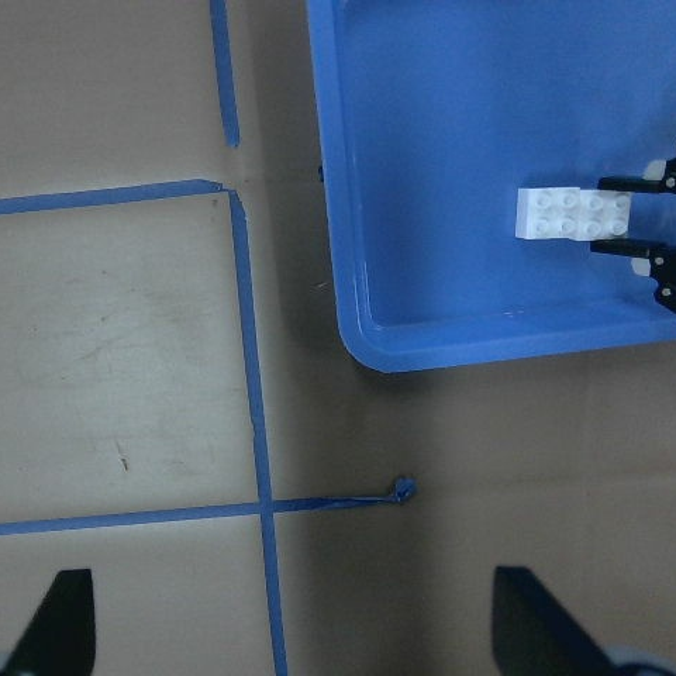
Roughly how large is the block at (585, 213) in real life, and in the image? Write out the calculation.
True span ~ 6.9 cm
Edge pixels: (517, 212), (628, 215)
Span in the image = sqrt((628 - 517)**2 + (215 - 212)**2) = 111 px
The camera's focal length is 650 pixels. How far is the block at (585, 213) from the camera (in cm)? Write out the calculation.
Depth = focal length * true span / span in the image = 650 * 6.9 / 111 = 40.4 cm
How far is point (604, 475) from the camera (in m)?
0.48
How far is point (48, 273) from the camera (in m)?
0.45
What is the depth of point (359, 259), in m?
0.44
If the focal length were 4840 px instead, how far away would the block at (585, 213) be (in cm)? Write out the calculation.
Depth = focal length * true span / span in the image = 4840 * 6.9 / 111 = 300.9 cm
